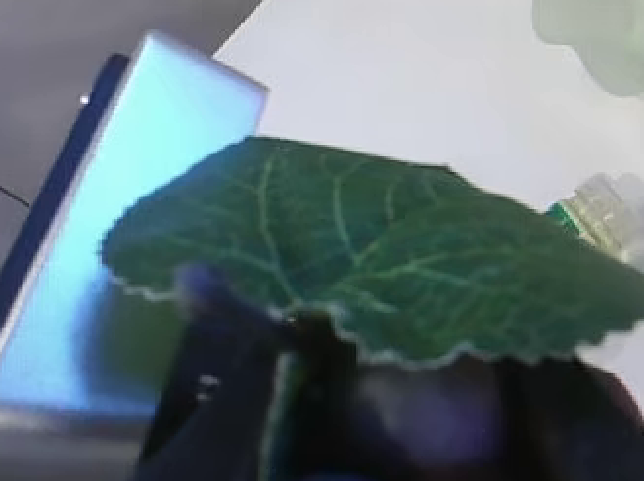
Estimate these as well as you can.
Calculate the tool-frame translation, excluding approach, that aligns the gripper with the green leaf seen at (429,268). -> Right: 0.3 cm, up: 2.2 cm.
